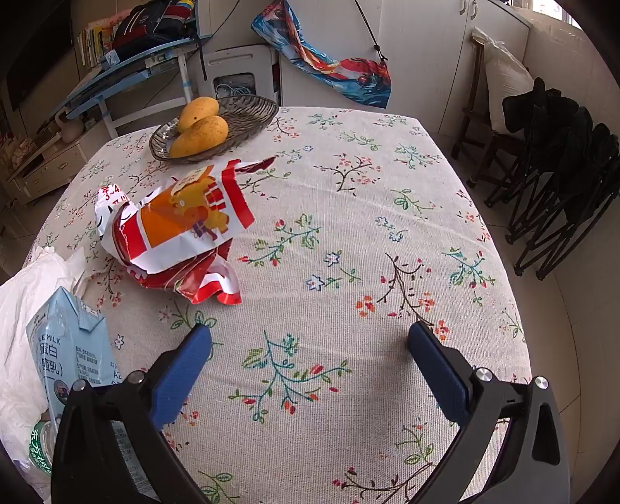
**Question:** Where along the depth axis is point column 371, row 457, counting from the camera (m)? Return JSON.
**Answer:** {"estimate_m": 0.076}

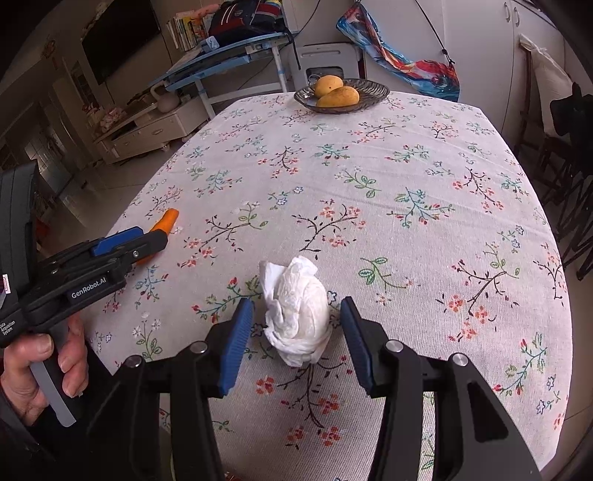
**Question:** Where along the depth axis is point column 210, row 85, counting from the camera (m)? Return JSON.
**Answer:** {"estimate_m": 1.215}

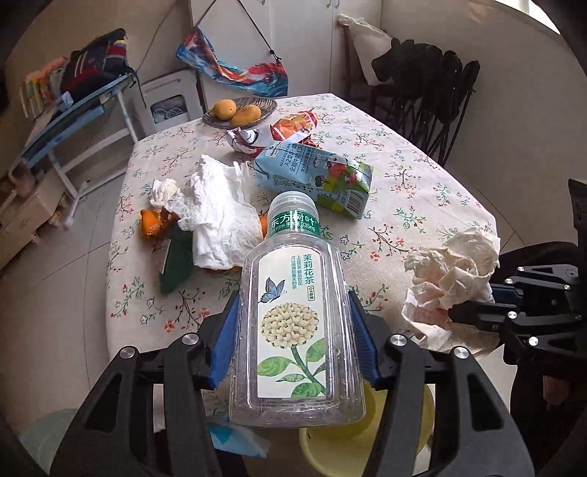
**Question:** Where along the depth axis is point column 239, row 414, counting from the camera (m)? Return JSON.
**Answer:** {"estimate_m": 0.068}

